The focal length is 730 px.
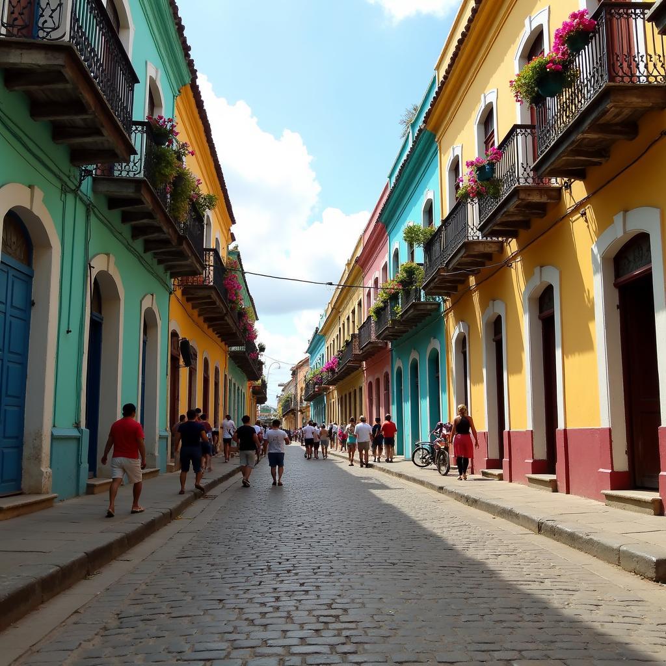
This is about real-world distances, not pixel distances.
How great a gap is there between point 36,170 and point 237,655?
7.06 m

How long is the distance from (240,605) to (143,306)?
10.3 metres

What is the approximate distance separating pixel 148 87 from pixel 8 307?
289 inches

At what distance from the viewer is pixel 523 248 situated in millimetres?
13188

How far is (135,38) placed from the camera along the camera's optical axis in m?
13.3

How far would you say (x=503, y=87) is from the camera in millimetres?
14312

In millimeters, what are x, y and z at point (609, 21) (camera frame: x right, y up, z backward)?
(3315, 3736, -8781)

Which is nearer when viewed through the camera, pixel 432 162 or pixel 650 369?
pixel 650 369

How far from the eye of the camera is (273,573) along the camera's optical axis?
6.14 meters

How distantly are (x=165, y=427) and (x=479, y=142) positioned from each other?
9416 millimetres

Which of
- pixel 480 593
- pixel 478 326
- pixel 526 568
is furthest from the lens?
pixel 478 326

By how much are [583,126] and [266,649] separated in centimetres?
735

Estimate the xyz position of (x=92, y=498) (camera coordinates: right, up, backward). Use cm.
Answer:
(-342, -235, -1042)

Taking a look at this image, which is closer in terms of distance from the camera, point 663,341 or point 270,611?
point 270,611

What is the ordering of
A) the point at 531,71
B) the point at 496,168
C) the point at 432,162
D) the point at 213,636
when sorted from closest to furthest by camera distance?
the point at 213,636, the point at 531,71, the point at 496,168, the point at 432,162

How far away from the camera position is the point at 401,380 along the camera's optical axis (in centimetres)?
2553

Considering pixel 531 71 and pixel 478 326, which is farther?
pixel 478 326

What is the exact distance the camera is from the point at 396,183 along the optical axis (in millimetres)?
24125

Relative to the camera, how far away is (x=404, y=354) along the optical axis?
80.9ft

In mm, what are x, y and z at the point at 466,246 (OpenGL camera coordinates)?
(2614, 1694, -14406)

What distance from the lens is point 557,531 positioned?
25.7ft

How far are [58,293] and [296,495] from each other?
18.5 ft

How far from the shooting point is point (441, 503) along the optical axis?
1180 cm
